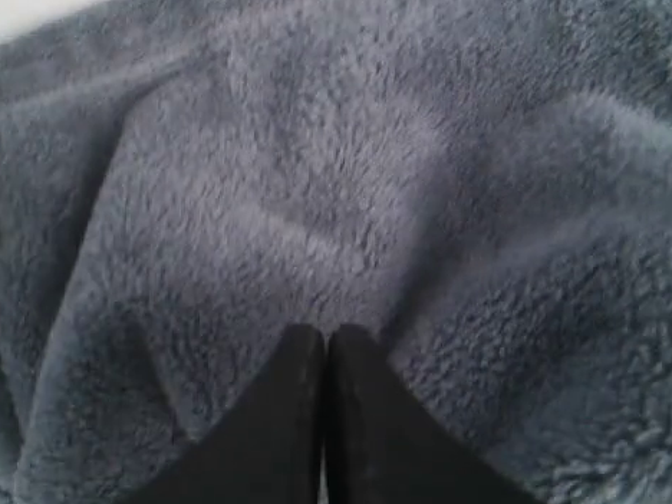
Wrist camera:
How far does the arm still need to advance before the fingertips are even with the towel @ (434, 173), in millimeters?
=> about 76mm
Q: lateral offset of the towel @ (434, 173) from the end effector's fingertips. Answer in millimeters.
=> 30mm right
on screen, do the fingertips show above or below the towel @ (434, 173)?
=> below
